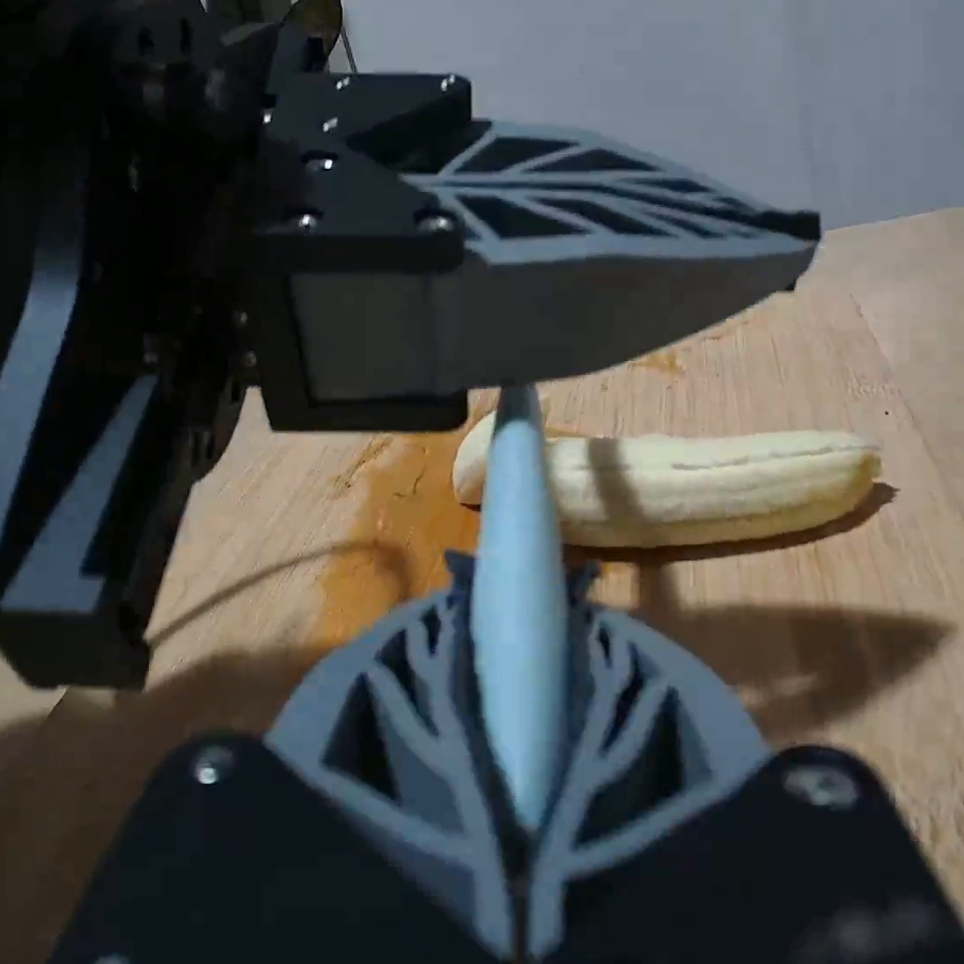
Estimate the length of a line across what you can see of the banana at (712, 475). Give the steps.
True span ≈ 2.8 cm
Edge pixels: (712, 437), (714, 541)
Span in pixels = √((714 - 712)² + (541 - 437)²) = 104 px
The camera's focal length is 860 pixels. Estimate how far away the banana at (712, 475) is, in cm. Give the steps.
Distance = focal length × true span / span in pixels = 860 × 2.8 / 104 = 23.2 cm
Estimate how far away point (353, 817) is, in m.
0.07
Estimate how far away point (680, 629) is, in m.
0.21
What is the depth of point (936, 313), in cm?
36.2
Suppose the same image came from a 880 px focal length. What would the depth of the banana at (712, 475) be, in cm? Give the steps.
Distance = focal length × true span / span in pixels = 880 × 2.8 / 104 = 23.7 cm
